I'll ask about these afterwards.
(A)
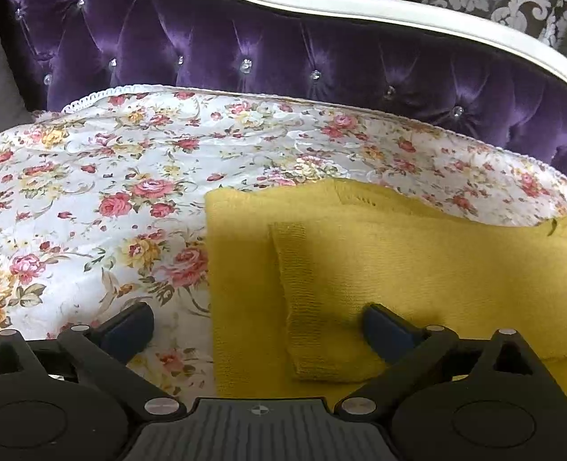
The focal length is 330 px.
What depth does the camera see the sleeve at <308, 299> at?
It's 5.4 inches away.

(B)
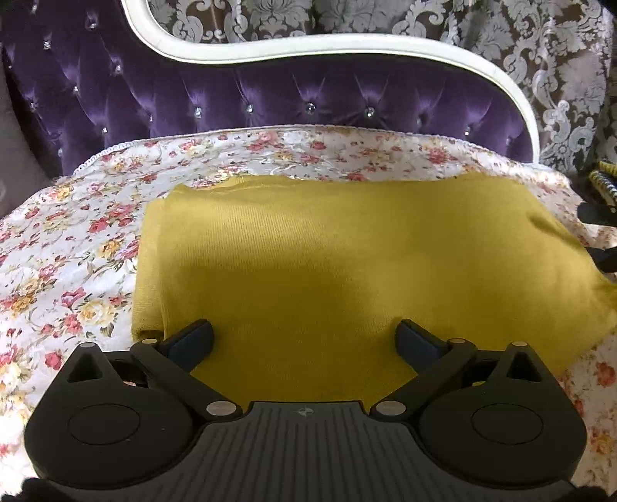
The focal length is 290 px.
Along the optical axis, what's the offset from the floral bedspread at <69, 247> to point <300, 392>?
That's about -3.1 inches.

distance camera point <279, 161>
Approximately 12.6 inches.

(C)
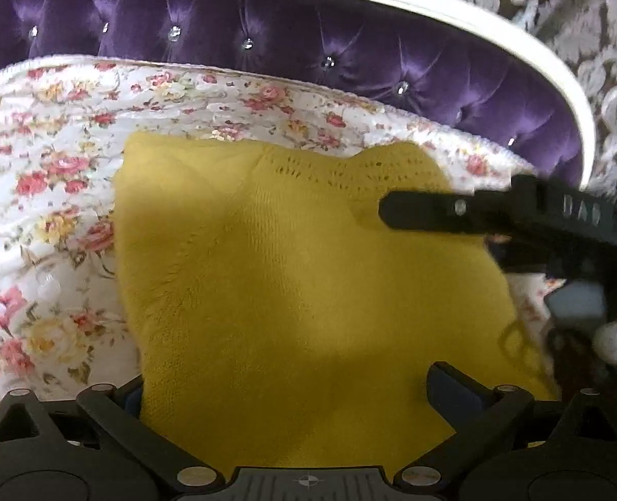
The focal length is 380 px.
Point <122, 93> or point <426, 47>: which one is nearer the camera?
That's point <122, 93>.

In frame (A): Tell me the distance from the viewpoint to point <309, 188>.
Estimated at 8.6 inches.

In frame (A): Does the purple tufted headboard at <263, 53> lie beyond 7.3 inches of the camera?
yep

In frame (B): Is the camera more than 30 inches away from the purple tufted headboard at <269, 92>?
nope

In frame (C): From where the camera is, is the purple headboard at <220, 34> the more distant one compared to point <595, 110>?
nope

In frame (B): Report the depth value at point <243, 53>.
Its depth is about 15.2 inches.

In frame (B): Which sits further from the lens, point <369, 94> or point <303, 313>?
I think point <369, 94>.

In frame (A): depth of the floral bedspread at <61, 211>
That's 7.2 inches.

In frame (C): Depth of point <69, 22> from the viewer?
Estimated at 13.0 inches.

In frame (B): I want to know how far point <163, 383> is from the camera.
2.7 inches.

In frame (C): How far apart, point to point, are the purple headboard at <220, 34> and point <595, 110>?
Best guess: 23.8 inches.

